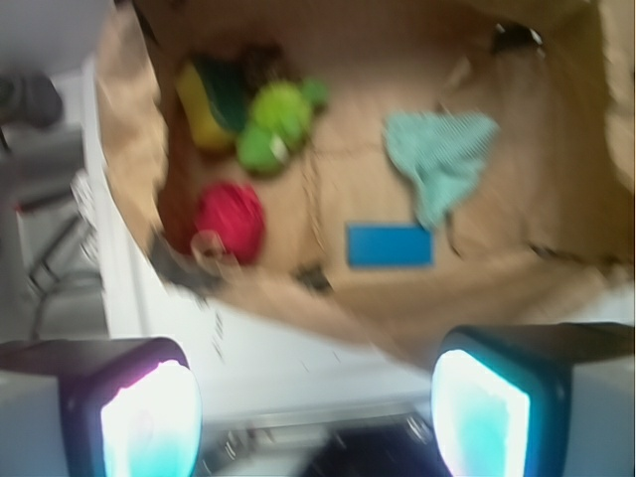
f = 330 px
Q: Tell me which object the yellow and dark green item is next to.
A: It is next to the bright green toy-like object.
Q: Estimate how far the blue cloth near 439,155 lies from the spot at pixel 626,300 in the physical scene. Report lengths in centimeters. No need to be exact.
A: 19 centimetres
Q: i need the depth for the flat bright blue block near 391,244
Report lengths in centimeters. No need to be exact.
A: 24 centimetres
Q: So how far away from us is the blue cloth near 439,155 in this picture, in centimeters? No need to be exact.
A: 22 centimetres
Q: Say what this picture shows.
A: The picture shows a gripper above a crumpled brown surface holding a few small colourful items.
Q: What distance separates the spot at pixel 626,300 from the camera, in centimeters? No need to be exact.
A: 23 centimetres
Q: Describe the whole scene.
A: A blurry view from above shows a crumpled brown surface with raised edges, resting on something white. On it are a green toy-like object, a yellow and dark green item, a rounded red object, a teal cloth and a flat blue block. Two gripper fingers with glowing tips are at the bottom corners, and there is grey and dark clutter in the background.
